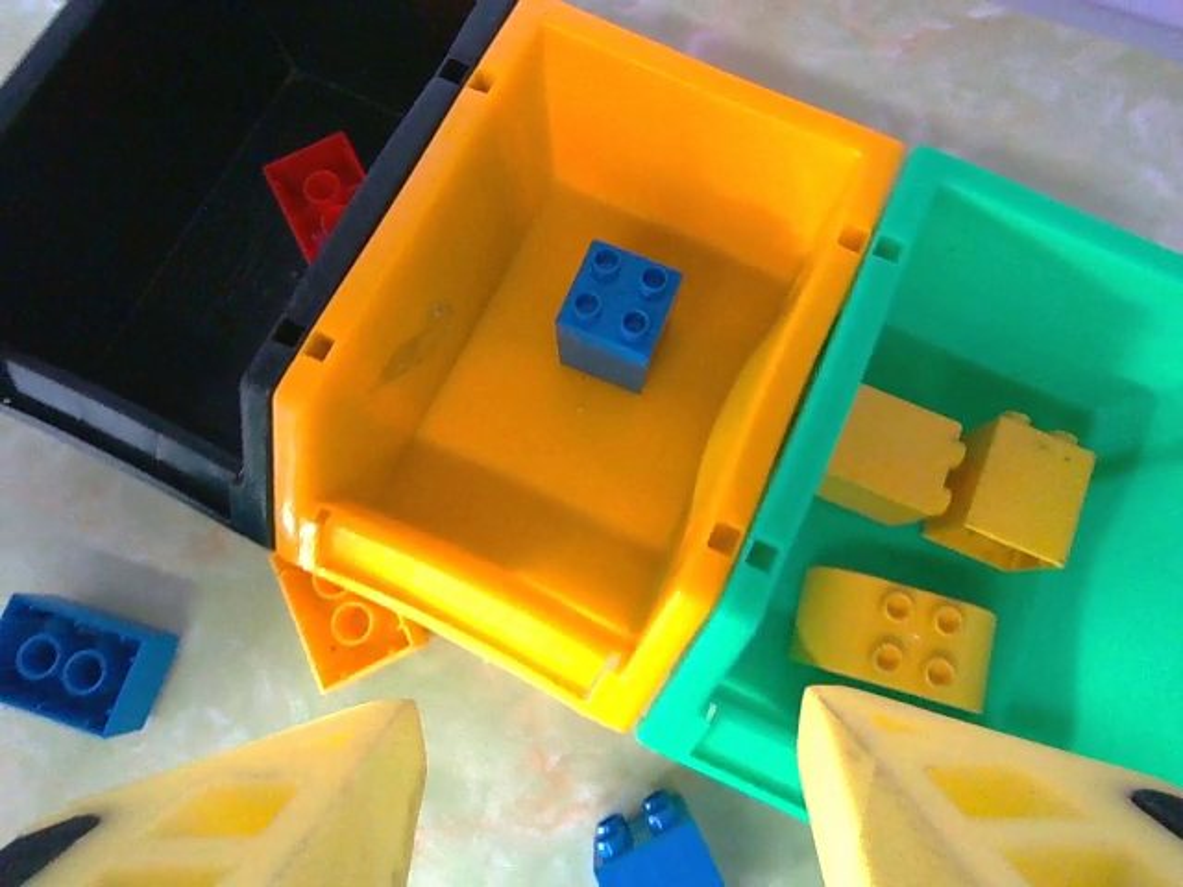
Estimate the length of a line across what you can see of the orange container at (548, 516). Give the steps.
Actual size: about 18.2 cm
Edges: (439, 632), (682, 56)
Size in the image = sqrt((682 - 439)^2 + (632 - 56)^2) = 625 px
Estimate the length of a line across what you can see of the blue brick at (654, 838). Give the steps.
Actual size: about 3.2 cm
Edges: (596, 838), (703, 838)
Size in the image = 703 - 596 = 107 px
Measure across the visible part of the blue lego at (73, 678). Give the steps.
Actual size: about 3.4 cm
Edges: (59, 720), (96, 610)
Size in the image = sqrt((96 - 59)^2 + (720 - 610)^2) = 116 px
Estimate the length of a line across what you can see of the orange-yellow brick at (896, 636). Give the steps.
Actual size: about 5.9 cm
Edges: (798, 608), (987, 662)
Size in the image = sqrt((987 - 798)^2 + (662 - 608)^2) = 197 px
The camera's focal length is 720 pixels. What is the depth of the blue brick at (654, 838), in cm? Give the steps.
Distance = focal length * actual size / size in the image = 720 * 3.2 / 107 = 21.5 cm
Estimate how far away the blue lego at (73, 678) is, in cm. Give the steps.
Distance = focal length * actual size / size in the image = 720 * 3.4 / 116 = 21.1 cm
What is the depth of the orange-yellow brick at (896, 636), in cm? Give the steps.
Distance = focal length * actual size / size in the image = 720 * 5.9 / 197 = 21.6 cm
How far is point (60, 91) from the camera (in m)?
0.22
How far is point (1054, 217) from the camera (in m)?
0.19
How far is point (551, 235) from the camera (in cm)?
27.4
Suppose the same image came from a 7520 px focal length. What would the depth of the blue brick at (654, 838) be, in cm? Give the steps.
Distance = focal length * actual size / size in the image = 7520 * 3.2 / 107 = 224.9 cm
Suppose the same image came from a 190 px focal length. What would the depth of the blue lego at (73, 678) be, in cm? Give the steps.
Distance = focal length * actual size / size in the image = 190 * 3.4 / 116 = 5.6 cm
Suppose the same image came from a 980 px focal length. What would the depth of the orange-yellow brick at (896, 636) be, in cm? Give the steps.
Distance = focal length * actual size / size in the image = 980 * 5.9 / 197 = 29.4 cm
